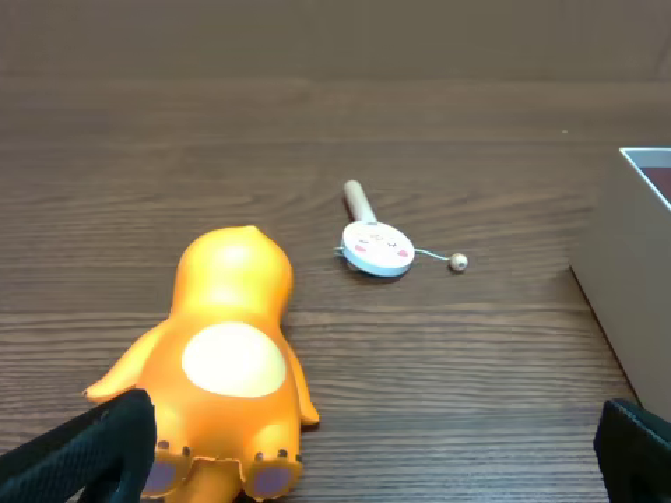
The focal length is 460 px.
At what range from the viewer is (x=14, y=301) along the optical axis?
301mm

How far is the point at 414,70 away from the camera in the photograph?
54.3 centimetres

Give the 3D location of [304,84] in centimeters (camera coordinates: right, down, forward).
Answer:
(-3.5, -19.4, 53.3)

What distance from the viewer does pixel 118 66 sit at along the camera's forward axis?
561mm

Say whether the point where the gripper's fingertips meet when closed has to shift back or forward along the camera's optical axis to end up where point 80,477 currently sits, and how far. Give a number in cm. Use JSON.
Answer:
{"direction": "back", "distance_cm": 1.9}

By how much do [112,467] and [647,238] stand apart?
0.237 m

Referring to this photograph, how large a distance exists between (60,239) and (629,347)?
0.377 metres

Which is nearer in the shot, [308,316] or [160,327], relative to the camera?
[160,327]

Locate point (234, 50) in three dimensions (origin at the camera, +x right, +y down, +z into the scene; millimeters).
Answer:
(-116, -233, 541)

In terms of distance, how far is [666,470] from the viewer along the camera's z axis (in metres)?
0.068

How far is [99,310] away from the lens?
0.291 m

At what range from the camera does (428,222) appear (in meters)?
0.340

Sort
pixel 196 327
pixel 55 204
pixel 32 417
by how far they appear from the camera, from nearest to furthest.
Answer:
pixel 196 327
pixel 32 417
pixel 55 204

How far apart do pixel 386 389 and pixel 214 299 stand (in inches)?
3.93

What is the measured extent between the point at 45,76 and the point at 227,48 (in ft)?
0.730

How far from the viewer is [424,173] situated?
389 mm

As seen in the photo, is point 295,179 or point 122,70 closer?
point 295,179

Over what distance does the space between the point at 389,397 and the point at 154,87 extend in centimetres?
46.4

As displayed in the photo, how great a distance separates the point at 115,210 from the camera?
1.207 ft

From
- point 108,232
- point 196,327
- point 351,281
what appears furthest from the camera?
point 108,232

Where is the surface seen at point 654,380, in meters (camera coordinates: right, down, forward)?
(0.157, 0.064, 0.207)

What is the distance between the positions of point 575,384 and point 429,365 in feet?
0.258

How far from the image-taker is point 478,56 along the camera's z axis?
1.729 feet

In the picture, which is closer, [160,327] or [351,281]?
[160,327]

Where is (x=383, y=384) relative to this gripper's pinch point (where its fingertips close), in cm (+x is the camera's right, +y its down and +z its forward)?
(1.8, 3.7, 14.6)

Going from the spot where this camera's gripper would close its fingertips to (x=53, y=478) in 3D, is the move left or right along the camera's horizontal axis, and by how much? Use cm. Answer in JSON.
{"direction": "left", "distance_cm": 5.0}

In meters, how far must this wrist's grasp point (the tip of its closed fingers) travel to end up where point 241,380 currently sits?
0.086
